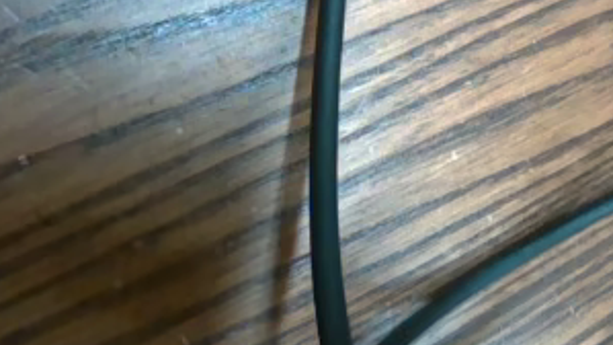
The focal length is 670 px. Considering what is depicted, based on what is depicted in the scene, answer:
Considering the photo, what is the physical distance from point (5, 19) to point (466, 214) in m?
0.08

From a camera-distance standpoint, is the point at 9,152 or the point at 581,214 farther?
the point at 581,214

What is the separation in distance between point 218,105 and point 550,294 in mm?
72

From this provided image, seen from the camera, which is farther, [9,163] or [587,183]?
[587,183]

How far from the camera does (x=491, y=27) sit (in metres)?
0.12

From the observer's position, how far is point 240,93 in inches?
4.28

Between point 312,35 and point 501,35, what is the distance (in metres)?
0.03

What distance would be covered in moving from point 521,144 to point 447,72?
2.0 cm

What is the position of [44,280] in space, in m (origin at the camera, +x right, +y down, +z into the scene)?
(-0.038, 0.016, 0.104)

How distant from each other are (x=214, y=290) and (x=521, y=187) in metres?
0.06

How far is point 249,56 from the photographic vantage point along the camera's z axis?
109 millimetres

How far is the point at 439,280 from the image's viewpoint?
11.9 cm

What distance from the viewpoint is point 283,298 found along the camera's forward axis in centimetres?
11.3

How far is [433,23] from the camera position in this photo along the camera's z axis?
11.5cm

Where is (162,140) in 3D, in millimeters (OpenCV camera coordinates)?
(-21, -5, 107)

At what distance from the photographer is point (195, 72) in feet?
0.35

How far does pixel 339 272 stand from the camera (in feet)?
0.36

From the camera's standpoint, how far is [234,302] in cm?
11.1

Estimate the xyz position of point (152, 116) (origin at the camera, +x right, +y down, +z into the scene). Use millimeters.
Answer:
(-22, -8, 106)

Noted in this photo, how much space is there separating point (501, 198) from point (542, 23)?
0.107 feet
